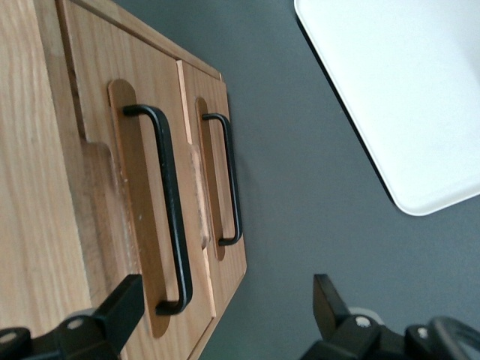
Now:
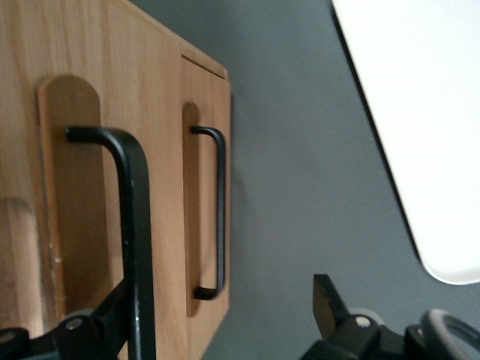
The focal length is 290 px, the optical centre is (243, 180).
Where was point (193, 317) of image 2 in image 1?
[221, 261]
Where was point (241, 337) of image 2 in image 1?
[260, 293]
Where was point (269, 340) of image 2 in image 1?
[284, 292]
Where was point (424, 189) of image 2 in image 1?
[388, 145]
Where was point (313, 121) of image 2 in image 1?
[295, 105]
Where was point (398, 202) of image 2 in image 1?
[370, 159]
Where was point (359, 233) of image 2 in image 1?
[343, 188]
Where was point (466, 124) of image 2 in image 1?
[410, 90]
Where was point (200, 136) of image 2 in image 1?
[210, 122]
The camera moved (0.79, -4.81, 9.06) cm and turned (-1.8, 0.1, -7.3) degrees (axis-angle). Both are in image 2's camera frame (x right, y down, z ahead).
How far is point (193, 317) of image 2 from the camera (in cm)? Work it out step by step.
In image 1: (221, 261)
Lens distortion: small
With the camera's turn undone = (221, 261) rotated by (1.8, -0.1, 7.3) degrees = (211, 248)
Disparity in y = 248 - 317 = -69 px
Pixels from centre = 248 - 180 = 68 px
Depth = (focal length · move down - pixels from centre · move ahead) / disparity = (290 · (-4.81) - 68 · 9.06) / (-69) = (-1394.9 - 616.08) / (-69) = -2010.98 / (-69) = 29.1 cm
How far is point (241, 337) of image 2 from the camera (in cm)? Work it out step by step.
In image 1: (260, 293)
Lens distortion: small
With the camera's turn undone = (260, 293) rotated by (1.8, -0.1, 7.3) degrees = (246, 284)
Disparity in y = 284 - 337 = -53 px
Pixels from centre = 284 - 180 = 104 px
Depth = (focal length · move down - pixels from centre · move ahead) / disparity = (290 · (-4.81) - 104 · 9.06) / (-53) = (-1394.9 - 942.24) / (-53) = -2337.14 / (-53) = 44.1 cm
